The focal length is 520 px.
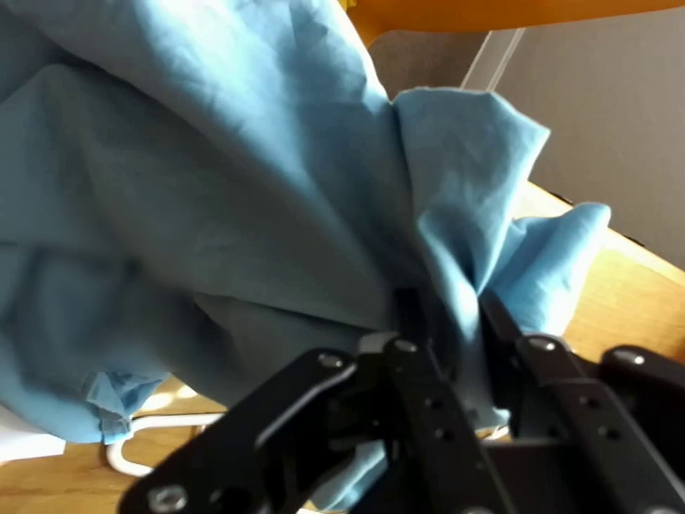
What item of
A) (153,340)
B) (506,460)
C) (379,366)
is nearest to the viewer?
(506,460)

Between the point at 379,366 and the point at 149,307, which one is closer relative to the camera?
the point at 379,366

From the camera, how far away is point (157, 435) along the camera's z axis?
1.026 feet

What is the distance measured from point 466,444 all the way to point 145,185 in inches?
5.16

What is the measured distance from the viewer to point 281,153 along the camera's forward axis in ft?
0.50

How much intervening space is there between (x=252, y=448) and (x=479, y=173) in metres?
0.10

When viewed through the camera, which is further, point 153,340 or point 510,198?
point 153,340

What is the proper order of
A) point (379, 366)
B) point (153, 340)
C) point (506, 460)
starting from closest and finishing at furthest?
point (506, 460), point (379, 366), point (153, 340)

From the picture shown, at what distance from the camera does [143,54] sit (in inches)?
5.78

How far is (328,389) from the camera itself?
111 millimetres

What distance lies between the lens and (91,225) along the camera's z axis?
19.3 cm

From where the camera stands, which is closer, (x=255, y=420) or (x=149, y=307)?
(x=255, y=420)

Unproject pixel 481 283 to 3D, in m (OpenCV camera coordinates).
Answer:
(0.040, 0.008, 0.149)

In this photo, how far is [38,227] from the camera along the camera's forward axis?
7.57 inches

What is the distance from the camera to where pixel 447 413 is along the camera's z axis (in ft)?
0.31

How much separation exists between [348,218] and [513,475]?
0.298 ft

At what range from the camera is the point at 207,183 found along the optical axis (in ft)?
0.56

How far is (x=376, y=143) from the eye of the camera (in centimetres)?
15.8

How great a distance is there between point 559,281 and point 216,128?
11.1 cm

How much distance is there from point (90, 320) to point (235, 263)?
7.8 cm

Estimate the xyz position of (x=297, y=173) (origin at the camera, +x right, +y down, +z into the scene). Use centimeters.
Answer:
(-1.3, -2.4, 15.3)

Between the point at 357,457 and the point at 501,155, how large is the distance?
3.51 inches

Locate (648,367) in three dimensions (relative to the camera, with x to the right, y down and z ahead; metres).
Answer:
(0.068, 0.025, 0.115)
